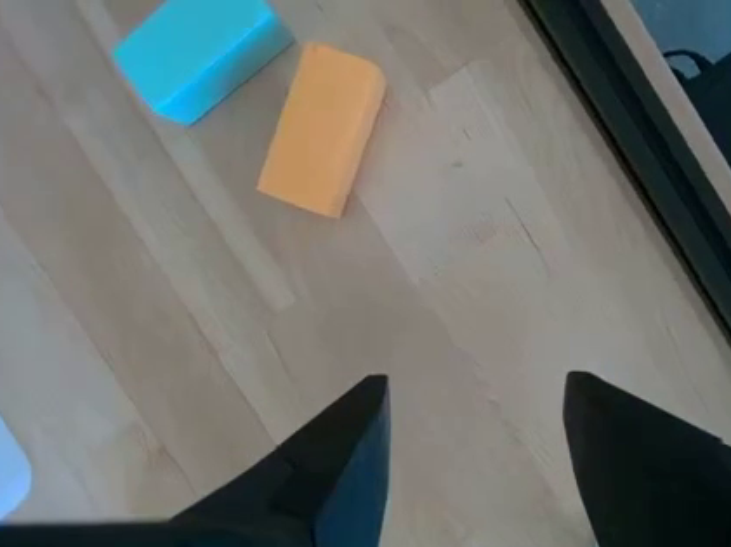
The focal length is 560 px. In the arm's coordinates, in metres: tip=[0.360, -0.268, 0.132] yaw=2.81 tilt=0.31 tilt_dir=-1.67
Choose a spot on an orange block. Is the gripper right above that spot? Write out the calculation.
Orange block: at (323, 127)
Going straight down, the gripper lands at: (466, 337)
Gap right in the picture ≈ -0.056 m
Gap up in the picture ≈ 0.082 m
Picture right, in the arm's axes = (cos(yaw), sin(yaw)) = (cos(2.81), sin(2.81)) = (-0.946, 0.326)
Picture up, in the arm's axes = (-sin(yaw), cos(yaw)) = (-0.326, -0.946)
Move = gap right · picture right + gap up · picture up = -0.056 · (-0.946, 0.326) + 0.082 · (-0.326, -0.946) = (0.026, -0.096) m
New position = tip + move = (0.360, -0.268) + (0.026, -0.096) = (0.386, -0.364) m
Distance to move = √(0.026² + (-0.096)²) = 0.099 m
Lined up (within 0.02 m)? 0.099 ≥ 0.02, so no
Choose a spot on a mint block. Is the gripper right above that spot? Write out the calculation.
Mint block: at (198, 51)
Going straight down, the gripper lands at: (466, 337)
Gap right in the picture ≈ -0.105 m
Gap up in the picture ≈ 0.113 m
Picture right, in the arm's axes = (cos(yaw), sin(yaw)) = (cos(2.81), sin(2.81)) = (-0.946, 0.326)
Picture up, in the arm's axes = (-sin(yaw), cos(yaw)) = (-0.326, -0.946)
Move = gap right · picture right + gap up · picture up = -0.105 · (-0.946, 0.326) + 0.113 · (-0.326, -0.946) = (0.062, -0.141) m
New position = tip + move = (0.360, -0.268) + (0.062, -0.141) = (0.422, -0.409) m
Distance to move = √(0.062² + (-0.141)²) = 0.154 m
Lined up (within 0.02 m)? 0.154 ≥ 0.02, so no
